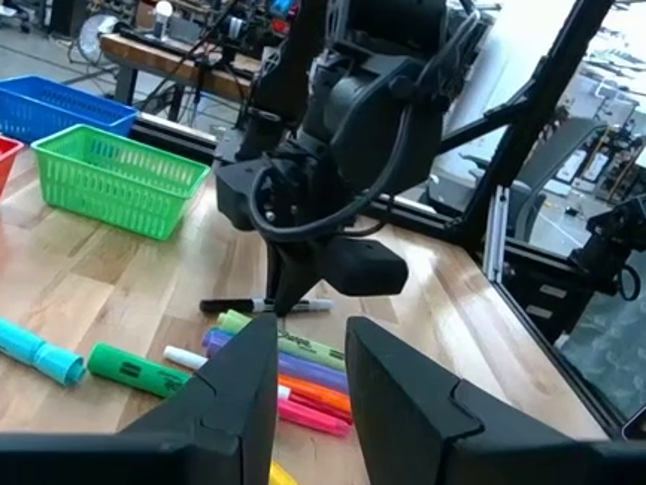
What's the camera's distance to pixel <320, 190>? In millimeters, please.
343
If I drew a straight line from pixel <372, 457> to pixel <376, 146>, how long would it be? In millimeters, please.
227
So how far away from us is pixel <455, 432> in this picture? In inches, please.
2.4
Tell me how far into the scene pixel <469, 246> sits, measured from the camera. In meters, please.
0.817
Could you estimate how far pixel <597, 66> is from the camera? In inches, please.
139.9
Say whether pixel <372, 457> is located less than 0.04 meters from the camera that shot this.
no
